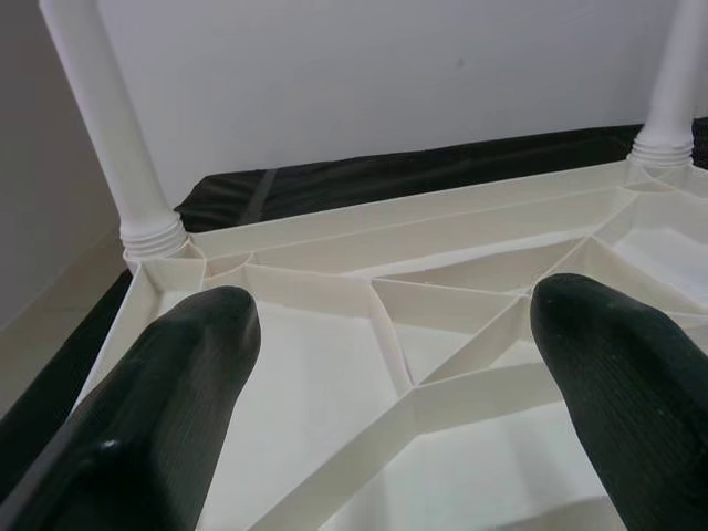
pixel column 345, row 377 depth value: 0.247 meters
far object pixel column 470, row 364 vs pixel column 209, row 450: Pixel column 470, row 364
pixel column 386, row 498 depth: 0.195 meters
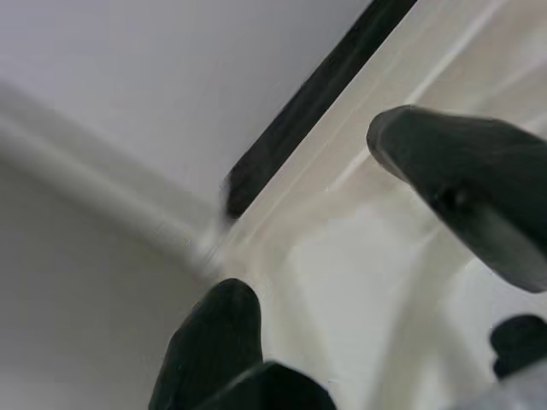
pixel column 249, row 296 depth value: 0.091 meters
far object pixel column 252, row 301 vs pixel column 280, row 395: Pixel column 252, row 301
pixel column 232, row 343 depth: 0.072 meters
